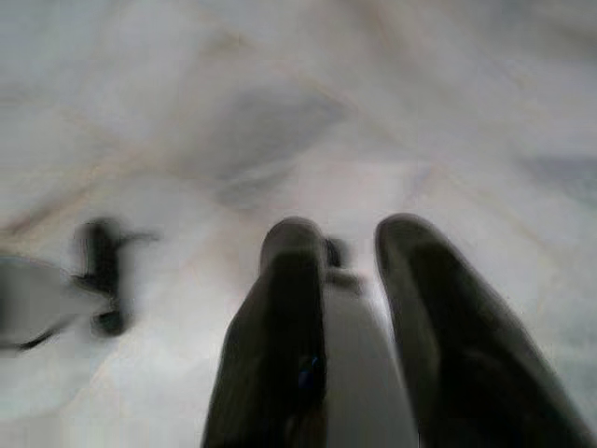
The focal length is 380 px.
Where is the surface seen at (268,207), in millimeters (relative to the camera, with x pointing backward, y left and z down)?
(-612, 49, -18)

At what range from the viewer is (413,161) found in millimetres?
613

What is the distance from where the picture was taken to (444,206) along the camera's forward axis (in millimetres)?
612

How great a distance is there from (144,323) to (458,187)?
0.560 m

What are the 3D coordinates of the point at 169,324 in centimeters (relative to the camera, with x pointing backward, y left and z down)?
(-60.9, 21.0, 17.2)

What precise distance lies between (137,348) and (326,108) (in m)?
0.498

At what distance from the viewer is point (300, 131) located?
61.2cm

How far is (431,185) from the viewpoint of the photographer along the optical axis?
612 mm

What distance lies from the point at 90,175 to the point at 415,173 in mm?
534

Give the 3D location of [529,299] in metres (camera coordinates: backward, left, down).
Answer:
(-0.615, -0.382, 0.133)

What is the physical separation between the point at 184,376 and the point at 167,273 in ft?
0.564

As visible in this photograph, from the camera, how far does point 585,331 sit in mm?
609

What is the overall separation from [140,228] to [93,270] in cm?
10.1

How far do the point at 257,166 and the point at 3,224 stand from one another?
430mm

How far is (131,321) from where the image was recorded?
60.9cm

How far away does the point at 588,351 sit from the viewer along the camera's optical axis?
0.609 m

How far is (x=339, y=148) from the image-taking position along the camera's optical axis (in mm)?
613

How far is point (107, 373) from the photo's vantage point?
23.99 inches
